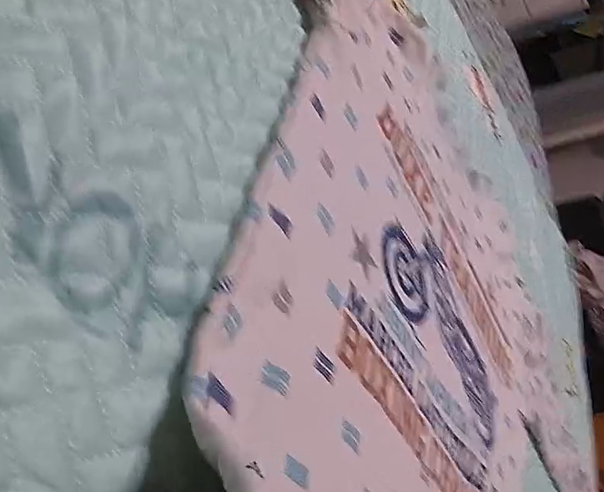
Q: Which has the larger depth value, the surface at 405,69 or the surface at 332,346?
A: The surface at 405,69.
Q: depth of the surface at 591,260
(Unit: inches) Round it. Write numbers in words.
A: Seventy-nine inches.
Q: Can you tell how far the surface at 439,68 is from the camera in inches? Round it. Write numbers in words.
A: Twenty-four inches.
Q: Tell me which of the surface at 590,443 and the surface at 278,325 sits nearer to the lens.
A: The surface at 278,325.
Q: What's the distance to the surface at 490,11 from the camera position in inches? Round it. Write numbers in words.
A: Fifty-nine inches.
Q: Tell me the distance between the surface at 490,11 and the surface at 278,325. (Unit: inches) Round it. Write numbers in words.
A: Sixty-one inches.
